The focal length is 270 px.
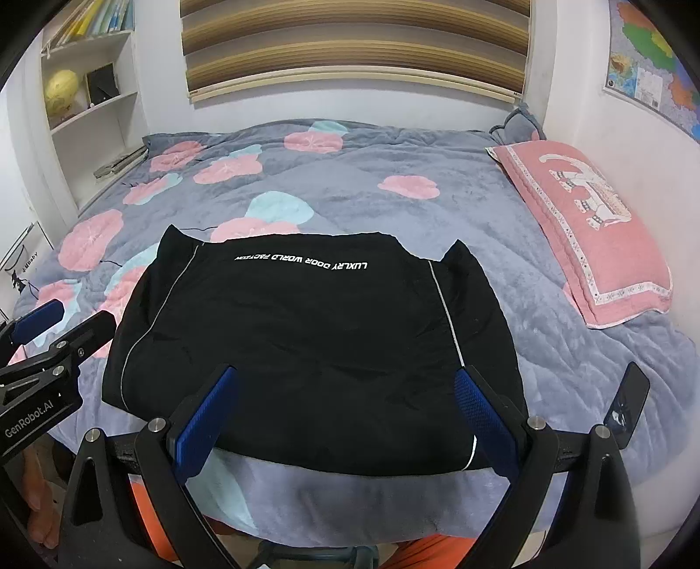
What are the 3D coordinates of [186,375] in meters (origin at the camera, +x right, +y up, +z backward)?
(-0.184, -0.095, -0.257)

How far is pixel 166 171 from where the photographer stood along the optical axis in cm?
81.0

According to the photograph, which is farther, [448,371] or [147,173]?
[147,173]

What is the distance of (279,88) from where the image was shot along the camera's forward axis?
0.789m

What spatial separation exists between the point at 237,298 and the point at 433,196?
524 mm

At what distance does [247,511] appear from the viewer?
0.213 meters

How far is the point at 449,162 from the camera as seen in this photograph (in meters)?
0.758

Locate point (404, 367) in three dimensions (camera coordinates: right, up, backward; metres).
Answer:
(0.067, -0.091, -0.313)

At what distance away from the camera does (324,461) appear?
244 millimetres

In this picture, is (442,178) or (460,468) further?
(442,178)

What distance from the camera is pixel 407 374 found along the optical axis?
307 mm

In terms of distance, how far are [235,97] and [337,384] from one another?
1103 mm

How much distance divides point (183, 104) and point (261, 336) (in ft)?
3.738

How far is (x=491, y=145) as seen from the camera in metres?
0.824

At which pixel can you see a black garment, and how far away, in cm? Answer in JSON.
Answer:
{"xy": [306, 342], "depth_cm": 31.3}

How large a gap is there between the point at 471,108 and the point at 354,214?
2.500 feet

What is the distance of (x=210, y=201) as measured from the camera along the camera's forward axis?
619mm

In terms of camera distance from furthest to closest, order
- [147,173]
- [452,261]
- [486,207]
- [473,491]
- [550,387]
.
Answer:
1. [147,173]
2. [486,207]
3. [452,261]
4. [550,387]
5. [473,491]

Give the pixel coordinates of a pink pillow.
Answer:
[586,223]

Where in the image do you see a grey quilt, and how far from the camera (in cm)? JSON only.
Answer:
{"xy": [481, 210], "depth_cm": 58.8}
